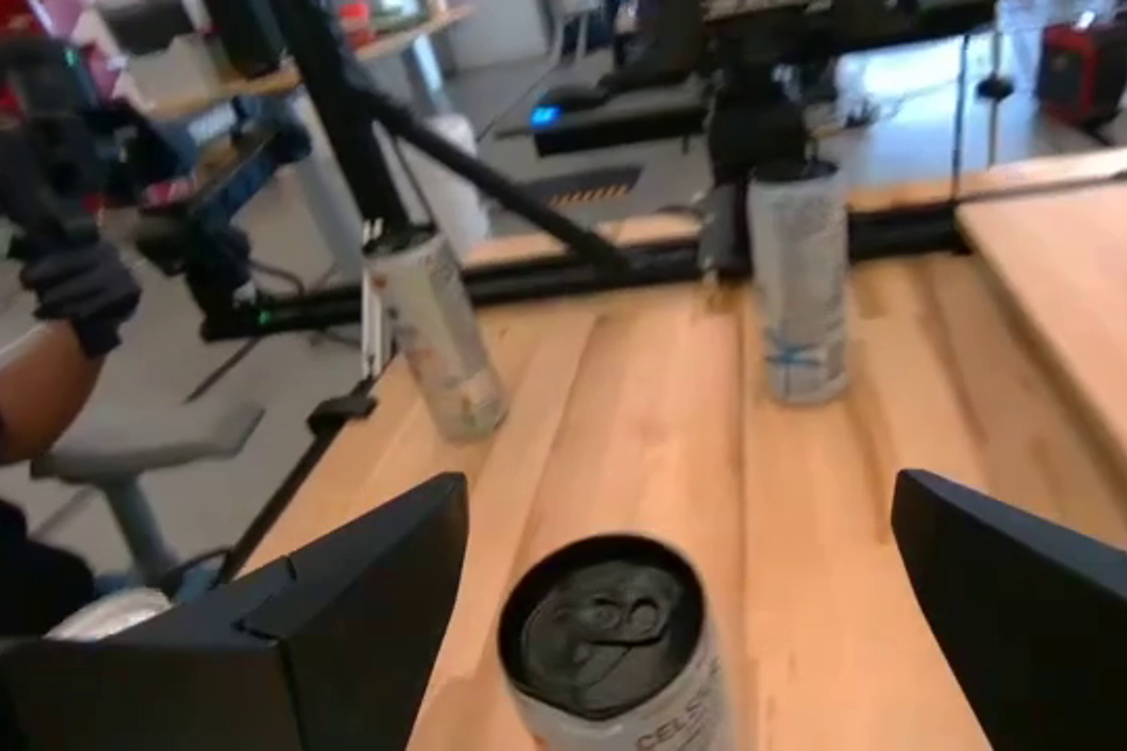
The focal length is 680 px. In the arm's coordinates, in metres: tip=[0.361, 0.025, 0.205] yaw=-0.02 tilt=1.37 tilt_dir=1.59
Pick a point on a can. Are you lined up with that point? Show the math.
Can: at (604, 635)
Going straight down, the gripper lands: below the image
Gap right in the image ≈ -0.029 m
Gap up in the image ≈ 0.025 m
Image right, in the arm's axes = (cos(yaw), sin(yaw)) = (cos(-0.02), sin(-0.02)) = (1.000, -0.020)
Image up, in the arm's axes = (-sin(yaw), cos(yaw)) = (0.020, 1.000)
Move = gap right × image right + gap up × image up = -0.029 × (1.000, -0.020) + 0.025 × (0.020, 1.000) = (-0.029, 0.026) m
Goal = tip + move = (0.361, 0.025) + (-0.029, 0.026) = (0.332, 0.051) m
Length of the move = √((-0.029)² + 0.026²) = 0.039 m
Lined up (within 0.02 m)? 0.039 ≥ 0.02, so no
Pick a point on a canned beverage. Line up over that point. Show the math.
Canned beverage: at (414, 274)
Going straight down, the gripper lands: below the image
Gap right in the image ≈ -0.167 m
Gap up in the image ≈ 0.325 m
Image right, in the arm's axes = (cos(yaw), sin(yaw)) = (cos(-0.02), sin(-0.02)) = (1.000, -0.020)
Image up, in the arm's axes = (-sin(yaw), cos(yaw)) = (0.020, 1.000)
Move = gap right × image right + gap up × image up = -0.167 × (1.000, -0.020) + 0.325 × (0.020, 1.000) = (-0.161, 0.328) m
Goal = tip + move = (0.361, 0.025) + (-0.161, 0.328) = (0.200, 0.353) m
Length of the move = √((-0.161)² + 0.328²) = 0.365 m
Already lined up (within 0.02 m)? 0.365 ≥ 0.02, so no
